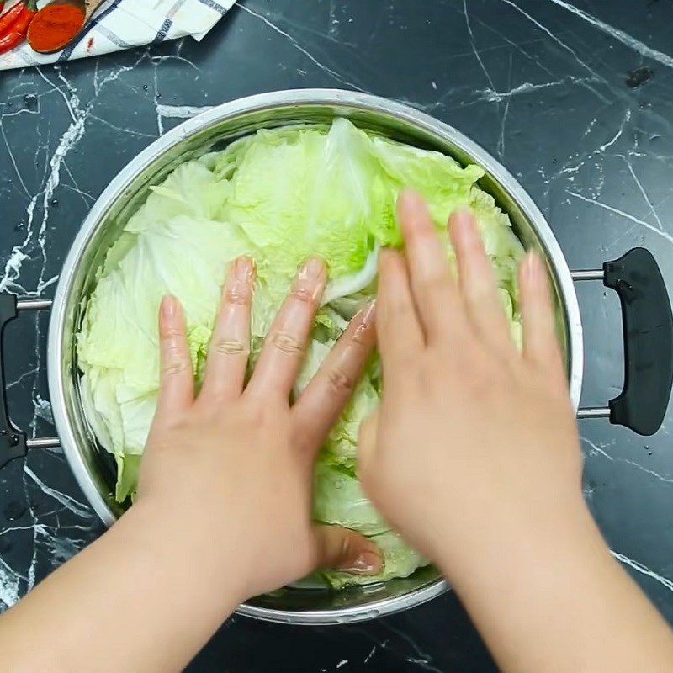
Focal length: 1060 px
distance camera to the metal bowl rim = 0.56 meters
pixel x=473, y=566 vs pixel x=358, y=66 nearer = Pixel x=473, y=566
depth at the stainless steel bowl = 0.59 meters
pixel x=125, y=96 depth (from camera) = 0.69 meters
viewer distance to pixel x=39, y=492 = 0.67 meters
